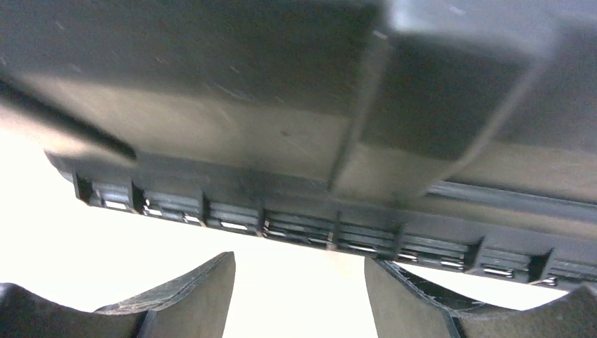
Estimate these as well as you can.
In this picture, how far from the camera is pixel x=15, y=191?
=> Around 9.9 inches
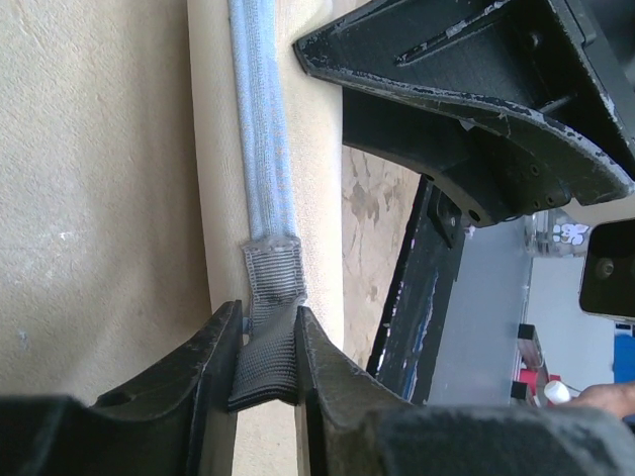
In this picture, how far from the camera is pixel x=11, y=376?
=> Around 5.2 inches
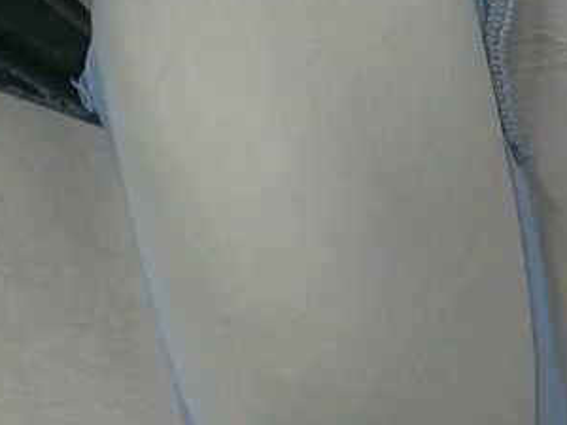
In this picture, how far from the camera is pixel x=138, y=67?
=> Around 5.5 inches
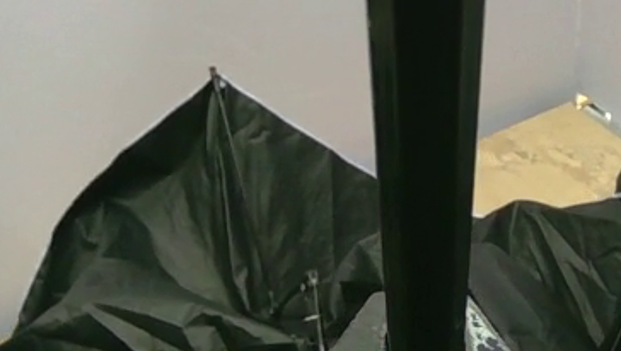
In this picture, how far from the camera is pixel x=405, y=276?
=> Around 2.9 inches
